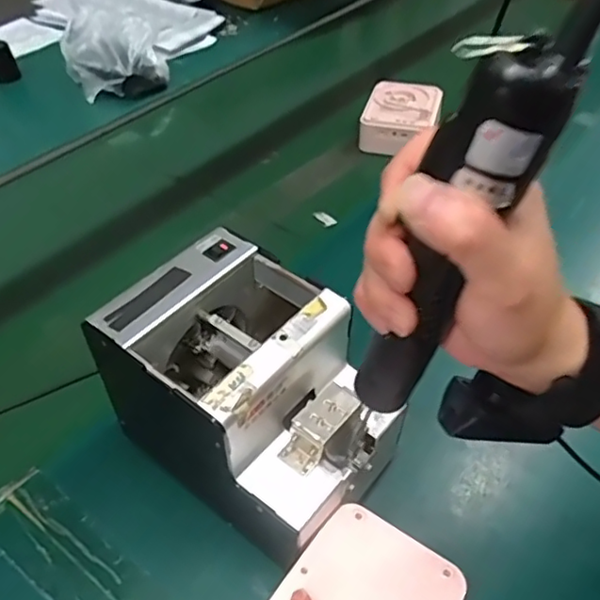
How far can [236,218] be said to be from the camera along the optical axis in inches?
28.55

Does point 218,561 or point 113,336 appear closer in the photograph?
point 113,336

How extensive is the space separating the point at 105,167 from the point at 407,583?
727mm

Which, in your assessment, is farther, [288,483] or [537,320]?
[288,483]

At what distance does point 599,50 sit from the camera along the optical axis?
4.128 feet

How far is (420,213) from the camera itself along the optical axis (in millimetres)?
220

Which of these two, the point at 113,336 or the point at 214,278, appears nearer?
the point at 113,336

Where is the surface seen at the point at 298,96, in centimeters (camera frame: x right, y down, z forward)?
(-0.3, -47.7, 143.1)

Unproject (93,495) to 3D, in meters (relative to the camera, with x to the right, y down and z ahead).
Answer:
(-0.156, 0.149, 0.451)

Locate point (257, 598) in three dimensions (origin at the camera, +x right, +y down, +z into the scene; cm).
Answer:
(-2.9, 20.4, 39.6)

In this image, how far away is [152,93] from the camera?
36.67 inches

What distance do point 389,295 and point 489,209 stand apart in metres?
0.064

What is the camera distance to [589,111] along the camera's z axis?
0.846m

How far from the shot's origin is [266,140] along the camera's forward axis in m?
0.856

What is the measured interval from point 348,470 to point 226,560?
0.115 meters

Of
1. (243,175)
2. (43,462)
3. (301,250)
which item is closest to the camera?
(43,462)

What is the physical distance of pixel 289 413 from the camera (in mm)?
408

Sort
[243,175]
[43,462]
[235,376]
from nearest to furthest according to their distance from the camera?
1. [235,376]
2. [43,462]
3. [243,175]

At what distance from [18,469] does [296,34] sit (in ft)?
3.759

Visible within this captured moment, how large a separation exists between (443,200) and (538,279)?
0.175ft

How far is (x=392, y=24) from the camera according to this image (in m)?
1.325

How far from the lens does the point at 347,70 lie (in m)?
1.403

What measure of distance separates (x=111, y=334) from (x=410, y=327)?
0.645ft
